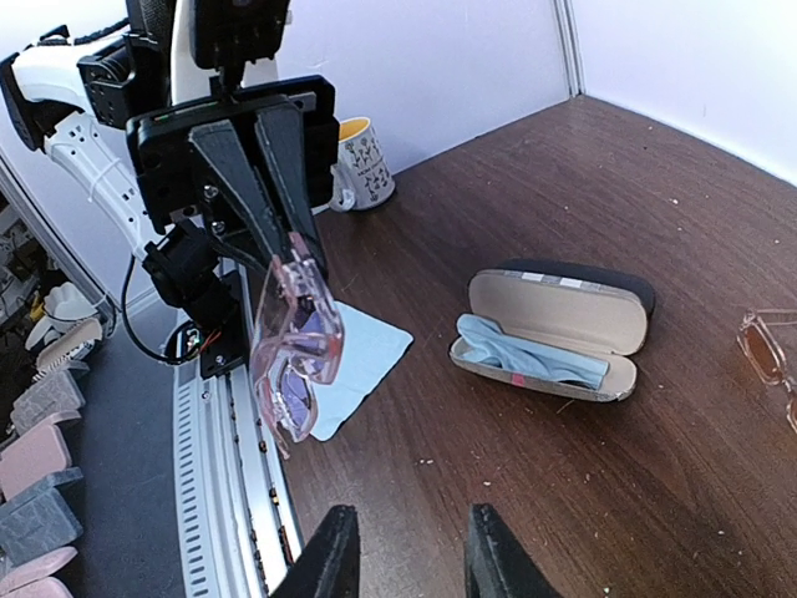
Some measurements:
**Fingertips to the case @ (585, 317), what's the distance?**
271 mm

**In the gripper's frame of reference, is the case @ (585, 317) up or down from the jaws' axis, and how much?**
56 mm down

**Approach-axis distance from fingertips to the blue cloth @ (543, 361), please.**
227 mm

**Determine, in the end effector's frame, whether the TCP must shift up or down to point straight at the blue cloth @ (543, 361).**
down

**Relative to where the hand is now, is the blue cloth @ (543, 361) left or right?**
right

